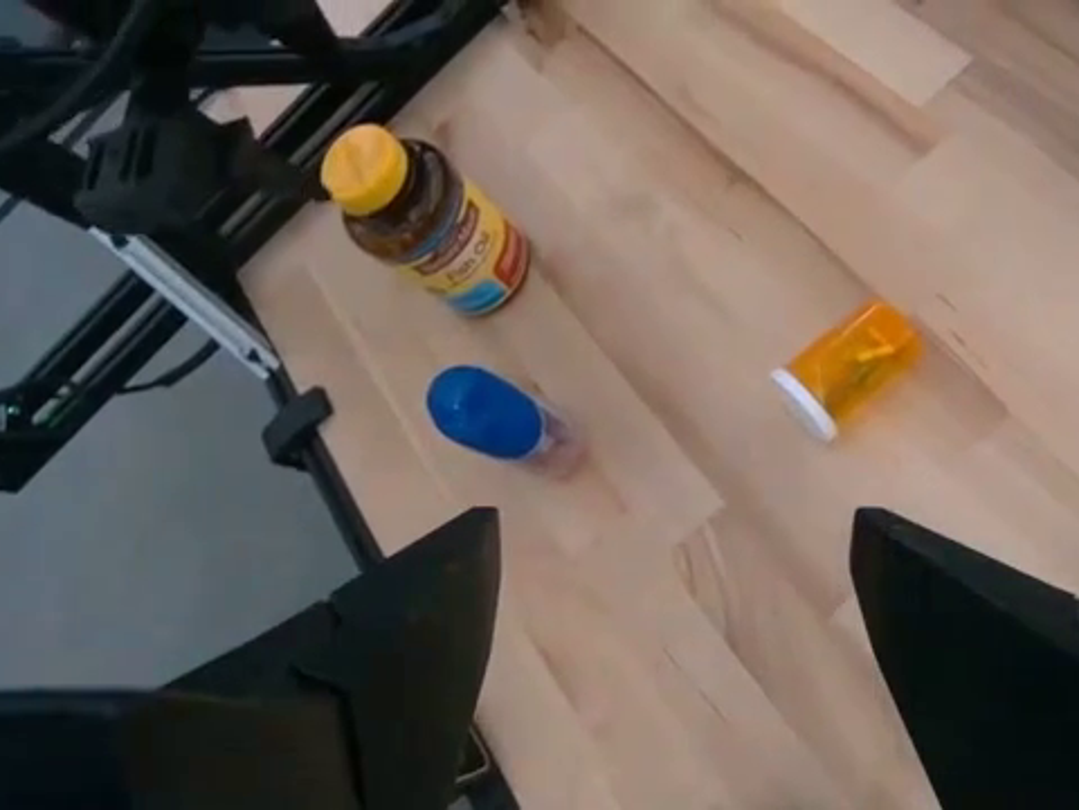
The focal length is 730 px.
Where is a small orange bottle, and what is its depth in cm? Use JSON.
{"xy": [862, 352], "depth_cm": 36.4}
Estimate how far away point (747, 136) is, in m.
0.461
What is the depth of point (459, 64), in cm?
57.4
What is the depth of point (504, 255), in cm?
46.4
